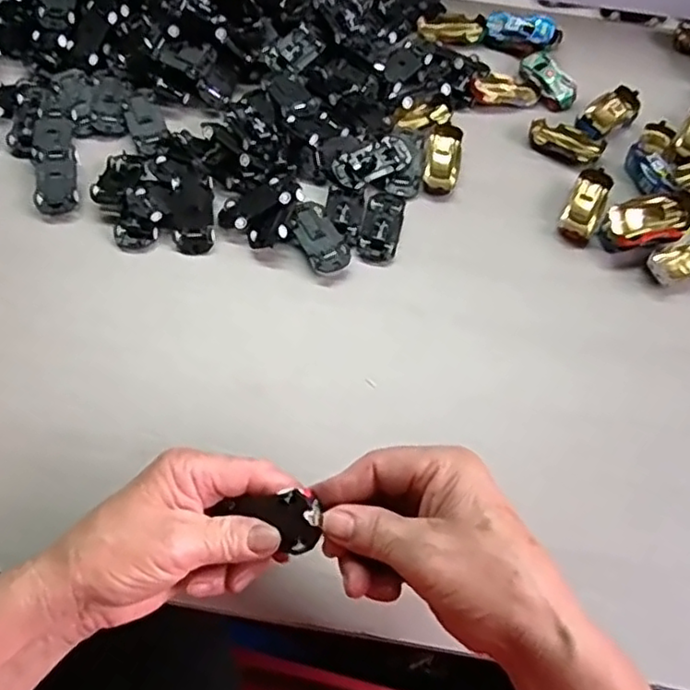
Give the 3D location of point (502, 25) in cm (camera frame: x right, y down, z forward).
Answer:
(14.7, -29.8, 59.2)

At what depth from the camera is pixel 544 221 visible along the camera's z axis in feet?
1.656

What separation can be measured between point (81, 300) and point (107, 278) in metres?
0.025

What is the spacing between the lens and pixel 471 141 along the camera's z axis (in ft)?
1.744

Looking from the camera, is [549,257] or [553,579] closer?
[553,579]

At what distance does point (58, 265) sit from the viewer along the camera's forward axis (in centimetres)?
47.8

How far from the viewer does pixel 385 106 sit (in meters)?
0.557

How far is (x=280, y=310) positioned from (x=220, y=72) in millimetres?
230

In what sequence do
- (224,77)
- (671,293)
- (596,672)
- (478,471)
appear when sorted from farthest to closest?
(224,77) > (671,293) > (478,471) > (596,672)

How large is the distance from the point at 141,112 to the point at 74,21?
0.108m

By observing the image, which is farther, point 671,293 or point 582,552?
point 671,293

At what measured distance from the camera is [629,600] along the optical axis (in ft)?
1.260

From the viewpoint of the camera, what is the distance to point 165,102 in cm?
53.8

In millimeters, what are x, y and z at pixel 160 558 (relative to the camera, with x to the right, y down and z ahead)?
(-85, 98, 292)

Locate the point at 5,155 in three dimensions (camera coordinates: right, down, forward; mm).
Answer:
(-275, -154, 515)

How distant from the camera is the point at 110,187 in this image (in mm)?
489

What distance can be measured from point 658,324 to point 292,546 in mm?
326

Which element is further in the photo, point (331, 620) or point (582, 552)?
point (582, 552)

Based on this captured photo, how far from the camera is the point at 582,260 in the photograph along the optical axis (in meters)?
0.493

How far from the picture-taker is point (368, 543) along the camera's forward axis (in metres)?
0.291

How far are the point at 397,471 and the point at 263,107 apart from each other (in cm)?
36.8

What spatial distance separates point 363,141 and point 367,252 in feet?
0.337

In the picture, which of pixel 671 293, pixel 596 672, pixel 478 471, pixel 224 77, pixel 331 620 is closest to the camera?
pixel 596 672
